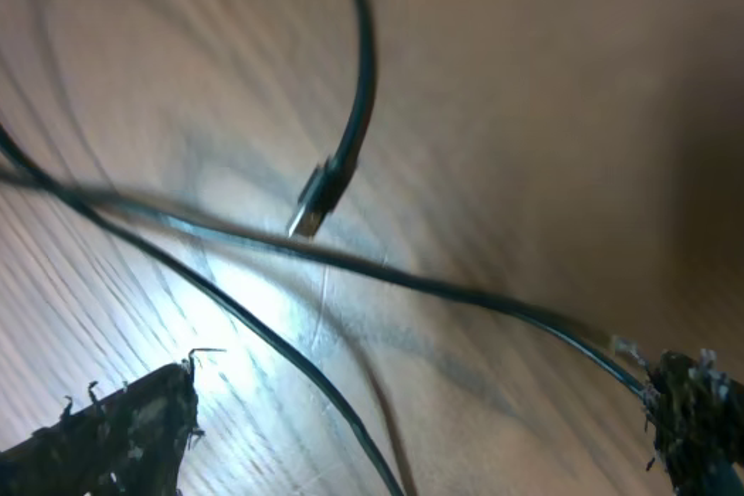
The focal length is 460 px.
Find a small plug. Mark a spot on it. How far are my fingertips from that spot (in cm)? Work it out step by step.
Where the fingertips would meet: at (405, 407), depth ≈ 9.5 cm
Small plug: at (330, 177), depth ≈ 19.2 cm
Ahead = object depth − fingertip depth = 19.2 − 9.5 = 9.7 cm
Right of the fingertips ≈ -3.1 cm
Down from the fingertips ≈ -6.0 cm
Straight-line distance = √(ahead² + right² + down²) = √(9.7² + (-3.1)² + (-6.0)²) = 11.8 cm
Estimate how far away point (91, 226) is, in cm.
19.9
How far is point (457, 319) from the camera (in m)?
0.188
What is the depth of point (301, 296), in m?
0.192
